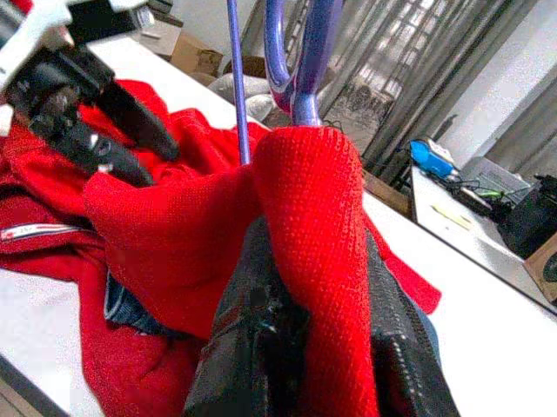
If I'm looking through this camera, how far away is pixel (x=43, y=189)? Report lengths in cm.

23.0 cm

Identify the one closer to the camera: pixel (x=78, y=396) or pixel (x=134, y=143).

pixel (x=78, y=396)

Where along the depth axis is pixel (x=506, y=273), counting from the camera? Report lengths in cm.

82.4 cm

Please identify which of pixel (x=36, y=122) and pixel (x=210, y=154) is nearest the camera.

pixel (x=36, y=122)

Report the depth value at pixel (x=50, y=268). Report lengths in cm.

23.5 cm

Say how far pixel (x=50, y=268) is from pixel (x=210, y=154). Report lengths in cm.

14.7 cm

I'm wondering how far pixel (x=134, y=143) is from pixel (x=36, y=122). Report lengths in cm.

7.9 cm

